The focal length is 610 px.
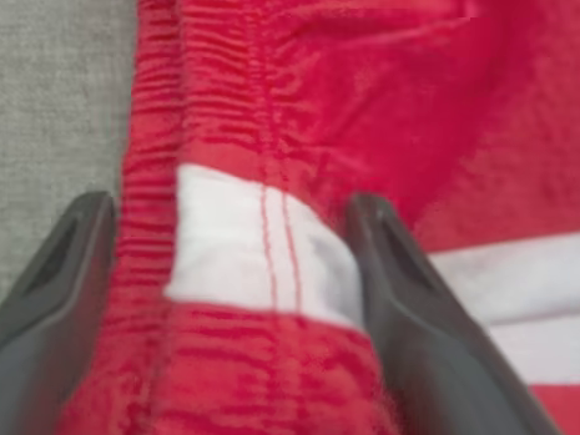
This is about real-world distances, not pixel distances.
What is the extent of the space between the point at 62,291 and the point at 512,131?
7.3 cm

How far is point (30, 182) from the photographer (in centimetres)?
10.1

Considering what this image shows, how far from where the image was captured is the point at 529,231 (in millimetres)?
98

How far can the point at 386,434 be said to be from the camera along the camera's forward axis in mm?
81

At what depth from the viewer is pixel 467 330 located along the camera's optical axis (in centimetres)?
7.8

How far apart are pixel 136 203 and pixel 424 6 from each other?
64mm

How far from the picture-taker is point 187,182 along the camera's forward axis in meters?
0.092

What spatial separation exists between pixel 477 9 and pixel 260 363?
0.251 feet

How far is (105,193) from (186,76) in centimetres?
2.4

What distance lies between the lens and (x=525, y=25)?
103 millimetres

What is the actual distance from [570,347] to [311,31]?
0.067 metres

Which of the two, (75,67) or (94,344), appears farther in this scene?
(75,67)

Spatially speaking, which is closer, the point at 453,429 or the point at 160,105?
the point at 453,429

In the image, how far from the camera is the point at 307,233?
91 mm

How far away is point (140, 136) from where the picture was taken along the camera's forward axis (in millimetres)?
105

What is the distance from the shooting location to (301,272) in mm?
86

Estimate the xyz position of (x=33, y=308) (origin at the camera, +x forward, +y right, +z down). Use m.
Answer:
(0.077, -0.033, 0.012)

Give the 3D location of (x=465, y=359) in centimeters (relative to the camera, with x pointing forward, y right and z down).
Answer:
(7.4, 2.0, 1.7)

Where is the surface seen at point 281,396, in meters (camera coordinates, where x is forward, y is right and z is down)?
(0.078, -0.001, 0.022)
